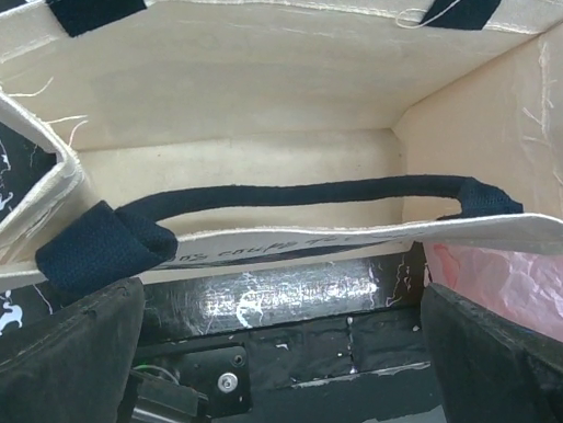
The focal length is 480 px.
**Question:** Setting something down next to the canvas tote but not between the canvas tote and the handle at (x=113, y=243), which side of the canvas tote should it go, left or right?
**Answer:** right

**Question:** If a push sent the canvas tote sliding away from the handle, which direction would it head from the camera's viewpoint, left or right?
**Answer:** right

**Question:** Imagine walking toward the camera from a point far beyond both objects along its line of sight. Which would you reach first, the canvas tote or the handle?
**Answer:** the canvas tote

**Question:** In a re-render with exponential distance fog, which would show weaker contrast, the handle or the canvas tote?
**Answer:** the canvas tote

